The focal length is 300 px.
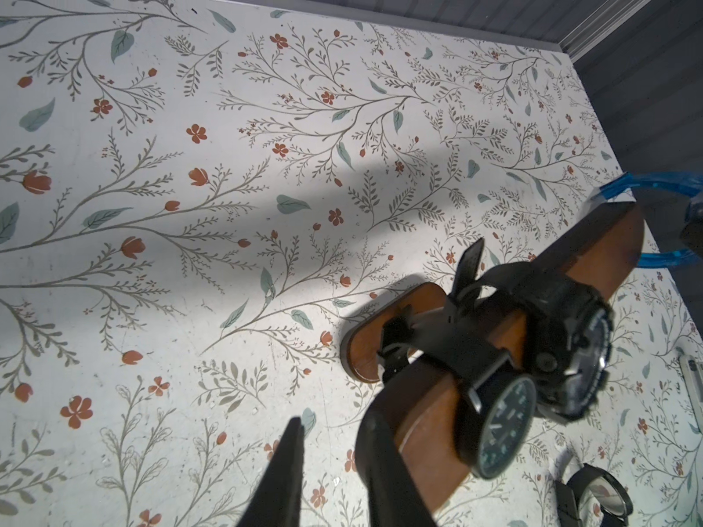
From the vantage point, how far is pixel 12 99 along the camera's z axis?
0.20m

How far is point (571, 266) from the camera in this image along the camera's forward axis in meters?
0.16

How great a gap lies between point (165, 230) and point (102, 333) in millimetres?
79

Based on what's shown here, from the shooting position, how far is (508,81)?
49.0 cm

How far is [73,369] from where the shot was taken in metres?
0.18

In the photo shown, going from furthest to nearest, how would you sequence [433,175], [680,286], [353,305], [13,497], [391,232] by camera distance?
[680,286], [433,175], [391,232], [353,305], [13,497]

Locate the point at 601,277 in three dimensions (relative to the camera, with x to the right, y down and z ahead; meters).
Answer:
(0.143, 0.008, 0.181)

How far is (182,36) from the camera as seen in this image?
0.865 ft

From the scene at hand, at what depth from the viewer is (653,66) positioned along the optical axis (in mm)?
574

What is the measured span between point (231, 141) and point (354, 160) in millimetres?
124

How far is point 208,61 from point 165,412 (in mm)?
284

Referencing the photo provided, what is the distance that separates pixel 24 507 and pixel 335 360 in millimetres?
204

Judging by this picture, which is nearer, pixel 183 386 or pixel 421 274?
pixel 183 386

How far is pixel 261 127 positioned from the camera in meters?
0.28

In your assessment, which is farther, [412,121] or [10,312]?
[412,121]

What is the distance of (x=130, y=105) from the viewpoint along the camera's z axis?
0.23 meters

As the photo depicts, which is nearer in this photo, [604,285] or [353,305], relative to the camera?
[604,285]

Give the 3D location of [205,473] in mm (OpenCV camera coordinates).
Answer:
(-100, 134, 195)

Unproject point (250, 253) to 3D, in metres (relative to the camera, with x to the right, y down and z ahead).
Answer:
(-0.086, -0.008, 0.244)

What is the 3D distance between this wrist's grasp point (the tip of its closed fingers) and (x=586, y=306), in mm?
114

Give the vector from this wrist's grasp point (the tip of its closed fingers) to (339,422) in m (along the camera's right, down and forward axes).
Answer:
(-0.004, 0.072, 0.148)

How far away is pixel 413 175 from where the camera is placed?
1.141 ft

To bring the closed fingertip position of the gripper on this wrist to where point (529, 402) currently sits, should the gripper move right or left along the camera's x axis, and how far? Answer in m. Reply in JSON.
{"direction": "right", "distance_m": 0.074}

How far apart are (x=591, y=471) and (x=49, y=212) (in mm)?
530

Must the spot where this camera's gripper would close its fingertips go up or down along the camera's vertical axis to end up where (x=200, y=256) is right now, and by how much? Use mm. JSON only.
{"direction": "up", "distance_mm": 56}

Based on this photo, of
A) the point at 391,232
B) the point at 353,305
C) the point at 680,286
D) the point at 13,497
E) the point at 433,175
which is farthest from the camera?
the point at 680,286

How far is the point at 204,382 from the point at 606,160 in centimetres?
71.5
